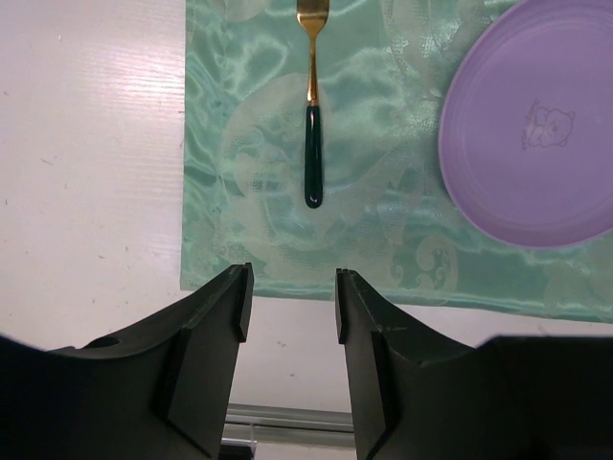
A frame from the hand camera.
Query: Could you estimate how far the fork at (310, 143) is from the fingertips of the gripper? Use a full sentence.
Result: The fork at (310, 143) lies roughly 17.8 centimeters from the fingertips.
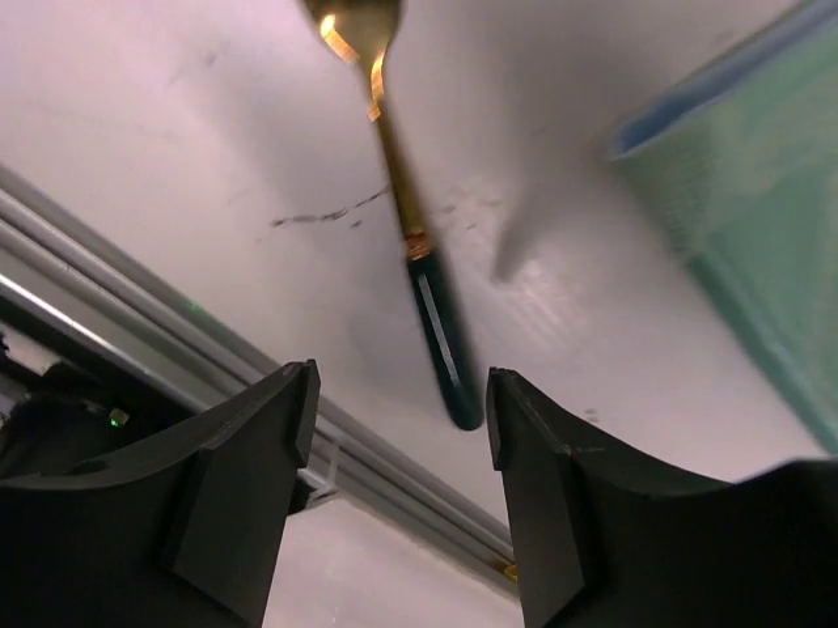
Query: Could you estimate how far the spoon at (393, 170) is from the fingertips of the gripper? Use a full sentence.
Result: The spoon at (393, 170) lies roughly 5.8 centimeters from the fingertips.
